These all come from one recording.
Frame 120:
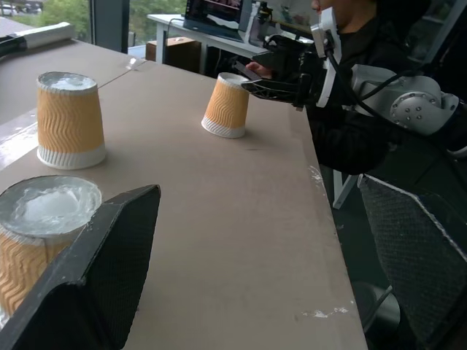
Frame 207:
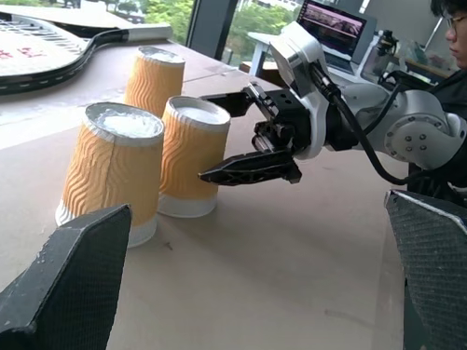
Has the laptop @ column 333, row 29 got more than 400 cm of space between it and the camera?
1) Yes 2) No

2

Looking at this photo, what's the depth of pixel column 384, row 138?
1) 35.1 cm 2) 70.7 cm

1

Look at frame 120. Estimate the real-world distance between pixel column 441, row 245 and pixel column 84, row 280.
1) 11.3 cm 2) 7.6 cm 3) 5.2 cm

2

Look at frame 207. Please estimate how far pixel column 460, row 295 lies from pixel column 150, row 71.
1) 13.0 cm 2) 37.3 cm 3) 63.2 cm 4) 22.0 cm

2

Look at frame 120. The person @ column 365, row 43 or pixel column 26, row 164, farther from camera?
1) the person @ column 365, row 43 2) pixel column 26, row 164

1

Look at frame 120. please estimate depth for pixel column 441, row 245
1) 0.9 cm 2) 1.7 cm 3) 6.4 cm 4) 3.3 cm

3

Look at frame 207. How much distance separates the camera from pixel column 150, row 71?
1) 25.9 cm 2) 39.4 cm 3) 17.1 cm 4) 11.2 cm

2

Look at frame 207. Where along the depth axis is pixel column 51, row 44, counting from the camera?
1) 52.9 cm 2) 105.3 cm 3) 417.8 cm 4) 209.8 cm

1

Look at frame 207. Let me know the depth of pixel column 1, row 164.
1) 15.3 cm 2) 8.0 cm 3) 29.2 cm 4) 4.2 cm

3

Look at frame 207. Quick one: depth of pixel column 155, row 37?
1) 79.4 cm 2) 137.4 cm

1

